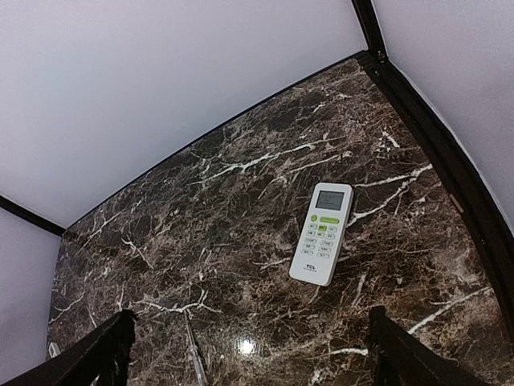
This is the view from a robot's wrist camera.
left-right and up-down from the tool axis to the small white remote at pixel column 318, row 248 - 8.6 cm right, then 12.1 cm down
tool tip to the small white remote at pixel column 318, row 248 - 25.9 cm
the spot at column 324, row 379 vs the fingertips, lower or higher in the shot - lower
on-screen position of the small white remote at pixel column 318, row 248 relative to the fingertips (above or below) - above
